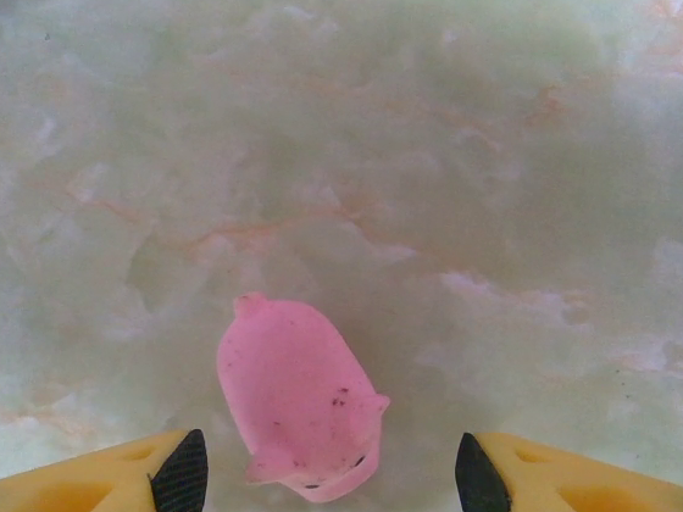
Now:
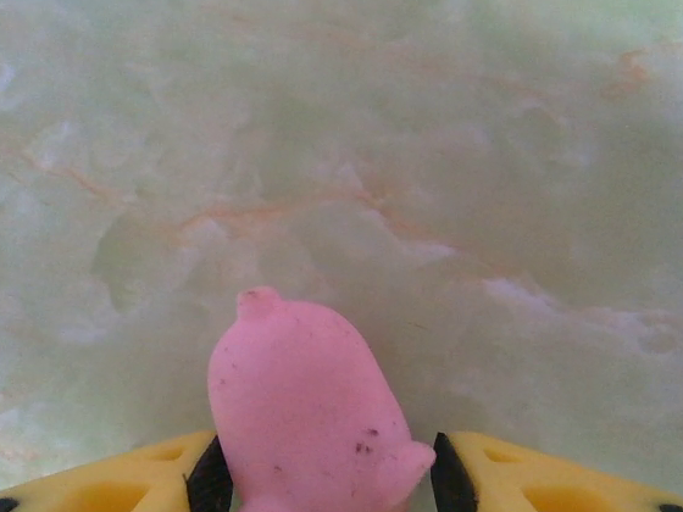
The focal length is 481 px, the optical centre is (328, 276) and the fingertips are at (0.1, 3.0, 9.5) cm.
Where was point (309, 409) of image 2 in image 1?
[296, 378]
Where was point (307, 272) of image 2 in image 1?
[300, 273]
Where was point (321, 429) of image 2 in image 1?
[306, 391]
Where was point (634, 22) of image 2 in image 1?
[549, 64]
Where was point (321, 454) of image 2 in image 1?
[307, 409]
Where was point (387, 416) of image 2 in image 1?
[354, 377]
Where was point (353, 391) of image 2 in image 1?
[328, 362]
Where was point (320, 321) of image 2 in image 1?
[299, 313]
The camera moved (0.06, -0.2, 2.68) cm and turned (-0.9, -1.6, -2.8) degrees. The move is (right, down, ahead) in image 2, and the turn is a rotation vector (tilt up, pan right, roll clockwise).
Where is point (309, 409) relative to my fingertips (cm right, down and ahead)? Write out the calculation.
In image 1: (296, 378)
Lens distortion: small
With the camera's turn undone = (296, 378) rotated by (0.9, 1.6, 2.8) degrees = (305, 369)
Parallax in y = 369 - 409 = -40 px
Pixels from centre = 369 - 276 = 93 px
Depth = (focal length × move down - pixels from centre × move ahead) / parallax = (481 × (-0.2) - 93 × 2.68) / (-40) = (-96.2 - 249.24) / (-40) = -345.44 / (-40) = 8.6 cm
Right of the camera = (x - centre x) × depth / focal length = (309 - 328) × 8.6 / 481 = -0.3 cm
Down from the camera = (y - centre y) × depth / focal length = (409 - 276) × 8.6 / 481 = 2.4 cm
From the fingertips = (right, down, depth) - fingertips = (-0.3, 2.4, 8.6) - (0.1, 3.0, 9.5) = (-0.4, -0.6, -0.9) cm
Would the fingertips close on that exact spot? yes
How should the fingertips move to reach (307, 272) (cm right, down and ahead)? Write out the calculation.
In image 1: (300, 273)
Lens distortion: small
With the camera's turn undone = (300, 273) rotated by (0.9, 1.6, 2.8) degrees = (314, 264)
Parallax in y = 264 - 272 = -8 px, too small to triangulate
Depth by eye ≈ 10.2 cm
Right of the camera = (x - centre x) × depth / focal length = (307 - 328) × 10.2 / 481 = -0.4 cm
Down from the camera = (y - centre y) × depth / focal length = (272 - 276) × 10.2 / 481 = -0.1 cm
From the fingertips = (right, down, depth) - fingertips = (-0.4, -0.1, 10.2) - (0.1, 3.0, 9.5) = (-0.5, -3.1, 0.7) cm
Would the fingertips close on that exact spot? no
